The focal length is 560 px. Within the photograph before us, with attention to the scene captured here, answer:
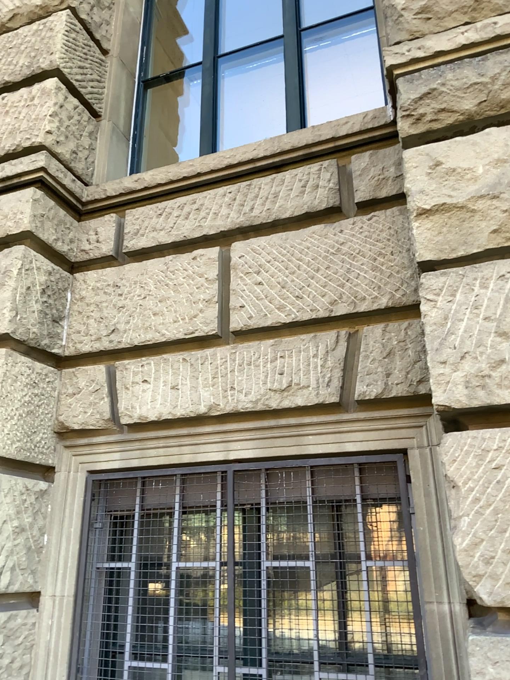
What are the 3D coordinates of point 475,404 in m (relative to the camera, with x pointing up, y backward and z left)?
(-0.18, -1.56, -0.61)

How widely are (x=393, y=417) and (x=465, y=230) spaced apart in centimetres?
72

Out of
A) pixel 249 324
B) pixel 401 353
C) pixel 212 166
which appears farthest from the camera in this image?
pixel 212 166

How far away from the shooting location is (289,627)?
207 centimetres

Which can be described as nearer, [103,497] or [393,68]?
[393,68]

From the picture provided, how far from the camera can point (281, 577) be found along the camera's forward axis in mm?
2162

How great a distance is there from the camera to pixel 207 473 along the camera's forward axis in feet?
7.96

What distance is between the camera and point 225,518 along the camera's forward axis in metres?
2.27

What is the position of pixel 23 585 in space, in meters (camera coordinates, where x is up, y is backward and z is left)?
(-0.97, -2.25, 0.92)

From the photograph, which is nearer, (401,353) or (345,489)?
(401,353)

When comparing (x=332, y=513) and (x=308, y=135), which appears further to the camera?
(x=308, y=135)

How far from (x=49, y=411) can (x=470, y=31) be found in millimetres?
2293

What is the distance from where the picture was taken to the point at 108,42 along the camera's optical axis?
11.1ft

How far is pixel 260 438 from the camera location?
227cm

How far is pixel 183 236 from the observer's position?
268cm

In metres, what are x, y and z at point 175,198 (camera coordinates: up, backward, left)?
(0.70, -2.77, 0.39)

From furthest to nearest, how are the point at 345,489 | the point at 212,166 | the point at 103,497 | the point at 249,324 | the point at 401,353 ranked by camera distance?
the point at 212,166 → the point at 103,497 → the point at 249,324 → the point at 345,489 → the point at 401,353

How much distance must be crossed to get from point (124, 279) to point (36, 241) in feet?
1.41

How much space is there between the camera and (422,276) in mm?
1814

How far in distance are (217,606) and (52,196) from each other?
2.06 m

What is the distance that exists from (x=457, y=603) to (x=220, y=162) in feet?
6.91

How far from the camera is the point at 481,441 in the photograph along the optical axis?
58.9 inches

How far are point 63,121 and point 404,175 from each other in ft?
6.32
